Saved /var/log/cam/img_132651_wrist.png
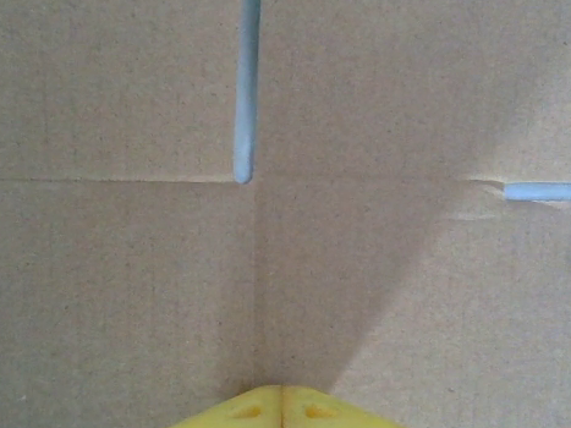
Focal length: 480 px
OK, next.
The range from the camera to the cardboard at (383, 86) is 9.4 centimeters.
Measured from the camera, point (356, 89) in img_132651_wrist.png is 9.2 centimeters away.
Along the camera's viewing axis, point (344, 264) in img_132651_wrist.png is 9.4 centimeters out.
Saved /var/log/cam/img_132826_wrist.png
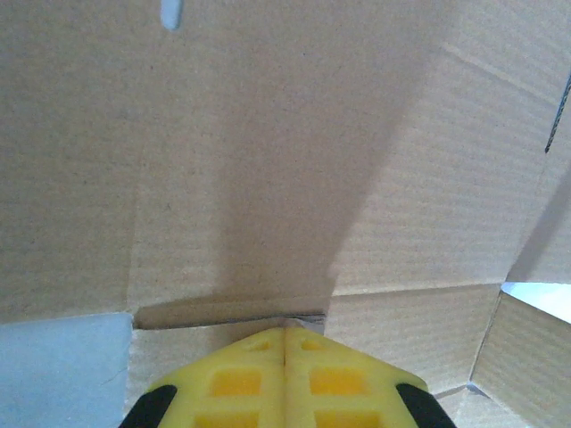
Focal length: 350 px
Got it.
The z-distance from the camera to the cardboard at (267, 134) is 7.8 centimeters.
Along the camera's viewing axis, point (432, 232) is 11.2 centimeters out.
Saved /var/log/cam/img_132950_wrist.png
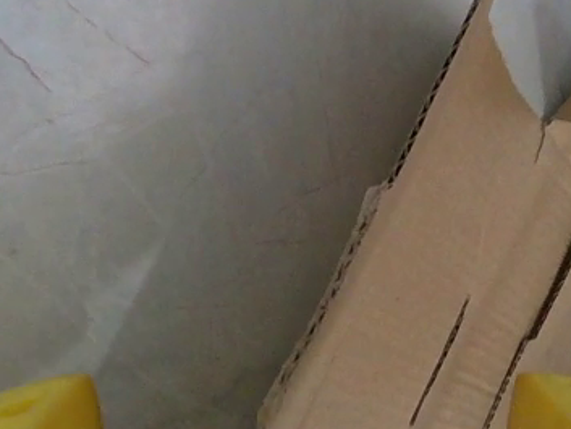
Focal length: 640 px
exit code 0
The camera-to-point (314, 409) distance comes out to 15.4 centimeters.
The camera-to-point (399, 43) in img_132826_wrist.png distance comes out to 9.0 centimeters.
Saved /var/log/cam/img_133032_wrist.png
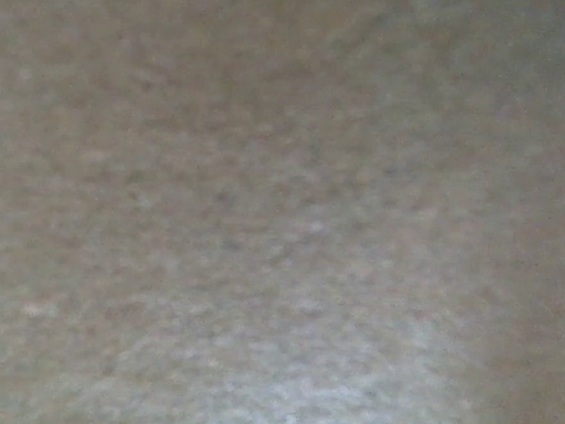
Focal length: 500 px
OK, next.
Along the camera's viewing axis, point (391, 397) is 5.0 centimeters out.
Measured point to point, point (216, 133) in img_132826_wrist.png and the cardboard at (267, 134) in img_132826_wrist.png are 1.2 centimeters apart.
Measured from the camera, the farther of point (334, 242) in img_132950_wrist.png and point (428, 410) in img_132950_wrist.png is point (428, 410) in img_132950_wrist.png.
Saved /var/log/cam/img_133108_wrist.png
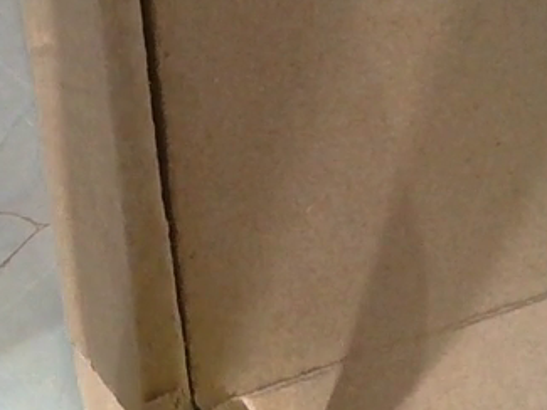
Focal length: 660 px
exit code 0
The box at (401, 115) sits 8.5 centimeters from the camera.
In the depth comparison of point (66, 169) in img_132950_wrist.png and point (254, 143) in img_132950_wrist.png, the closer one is point (66, 169) in img_132950_wrist.png.
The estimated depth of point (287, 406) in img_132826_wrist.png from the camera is 5.7 centimeters.
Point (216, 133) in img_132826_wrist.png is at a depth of 7.3 centimeters.
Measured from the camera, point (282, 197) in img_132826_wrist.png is 8.4 centimeters away.
